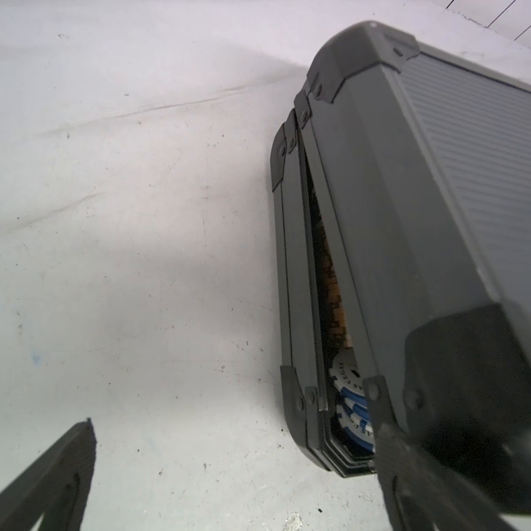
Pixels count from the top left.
gripper line-up move for the case seen at (476, 183) (mm) = 110 to the right, 60 up
gripper advance to level with the case seen at (476, 183) (mm) = 68
